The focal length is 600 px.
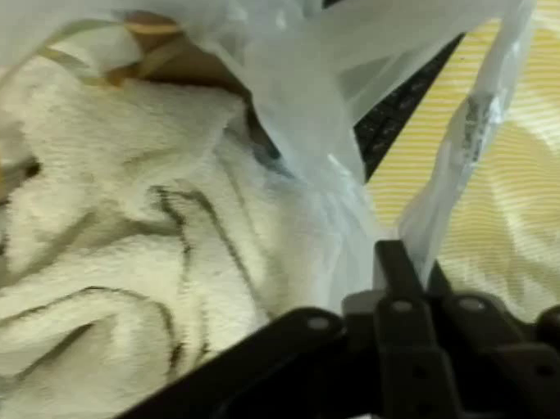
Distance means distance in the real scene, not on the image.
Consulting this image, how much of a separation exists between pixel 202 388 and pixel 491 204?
628mm

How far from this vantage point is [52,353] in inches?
9.71

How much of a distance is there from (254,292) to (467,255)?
517 mm

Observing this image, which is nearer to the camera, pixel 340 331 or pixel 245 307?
pixel 340 331

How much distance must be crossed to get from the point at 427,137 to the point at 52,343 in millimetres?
448

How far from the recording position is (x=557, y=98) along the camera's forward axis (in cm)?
59.2

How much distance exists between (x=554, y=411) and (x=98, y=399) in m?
0.20

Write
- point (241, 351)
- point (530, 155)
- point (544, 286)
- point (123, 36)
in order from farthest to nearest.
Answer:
point (544, 286), point (530, 155), point (123, 36), point (241, 351)

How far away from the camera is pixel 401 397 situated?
0.09 m

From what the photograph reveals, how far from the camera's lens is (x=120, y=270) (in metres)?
0.23

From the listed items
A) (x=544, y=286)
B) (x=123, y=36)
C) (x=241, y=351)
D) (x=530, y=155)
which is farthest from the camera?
(x=544, y=286)

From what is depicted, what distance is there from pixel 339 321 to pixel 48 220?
0.14 meters

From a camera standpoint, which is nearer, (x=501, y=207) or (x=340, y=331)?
(x=340, y=331)

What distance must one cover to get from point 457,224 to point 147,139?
51.7 cm

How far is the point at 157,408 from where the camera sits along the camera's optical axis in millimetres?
97

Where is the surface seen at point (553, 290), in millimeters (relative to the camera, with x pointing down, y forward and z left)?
(108, 787, -363)

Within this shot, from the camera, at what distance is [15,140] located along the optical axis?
22.8 centimetres

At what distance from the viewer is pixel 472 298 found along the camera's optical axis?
0.13m

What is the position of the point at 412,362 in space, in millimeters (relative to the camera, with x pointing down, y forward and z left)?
(26, 99, -22)

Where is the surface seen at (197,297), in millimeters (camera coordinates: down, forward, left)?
(35, 242, 33)

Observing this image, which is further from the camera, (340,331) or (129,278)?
(129,278)

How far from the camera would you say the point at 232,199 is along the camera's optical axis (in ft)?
0.80

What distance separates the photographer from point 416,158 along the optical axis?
61.2 cm
